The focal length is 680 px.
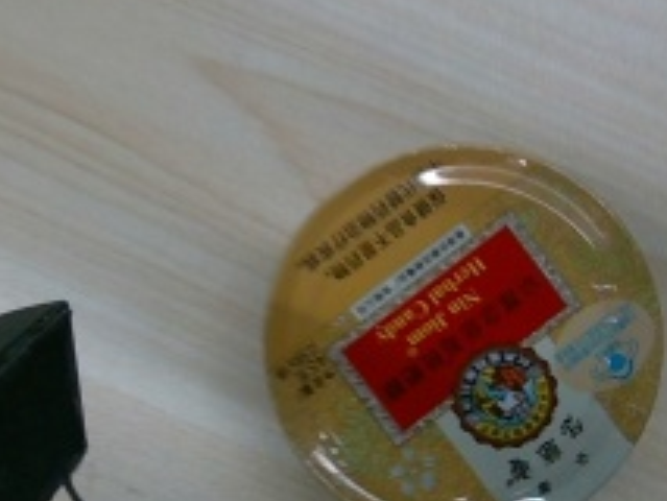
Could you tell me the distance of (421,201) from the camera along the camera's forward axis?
0.387 feet

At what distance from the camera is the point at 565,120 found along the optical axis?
142mm

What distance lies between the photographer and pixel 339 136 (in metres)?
0.142

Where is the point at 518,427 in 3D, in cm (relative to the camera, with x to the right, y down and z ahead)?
(3.2, 3.1, 11.6)

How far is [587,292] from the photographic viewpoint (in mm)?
117

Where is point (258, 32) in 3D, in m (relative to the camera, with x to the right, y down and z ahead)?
(-0.015, -0.045, 0.143)

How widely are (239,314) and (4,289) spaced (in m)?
0.049

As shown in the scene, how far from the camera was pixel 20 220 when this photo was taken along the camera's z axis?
14.3 centimetres

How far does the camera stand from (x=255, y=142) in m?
0.143

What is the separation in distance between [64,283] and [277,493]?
2.44 inches

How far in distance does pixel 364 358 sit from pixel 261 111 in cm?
5.8

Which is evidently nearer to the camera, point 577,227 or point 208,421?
point 577,227

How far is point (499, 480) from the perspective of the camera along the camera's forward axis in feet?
0.380

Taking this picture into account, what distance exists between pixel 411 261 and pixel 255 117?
0.049m

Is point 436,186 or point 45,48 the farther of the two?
point 45,48

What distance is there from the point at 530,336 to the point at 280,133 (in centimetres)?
6.5

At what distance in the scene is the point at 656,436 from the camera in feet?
0.455

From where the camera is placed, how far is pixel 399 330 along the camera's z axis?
11.7 centimetres

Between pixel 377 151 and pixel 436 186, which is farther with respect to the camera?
pixel 377 151

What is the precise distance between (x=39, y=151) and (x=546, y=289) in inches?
4.13

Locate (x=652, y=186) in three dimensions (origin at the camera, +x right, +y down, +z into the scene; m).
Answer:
(0.067, -0.013, 0.141)
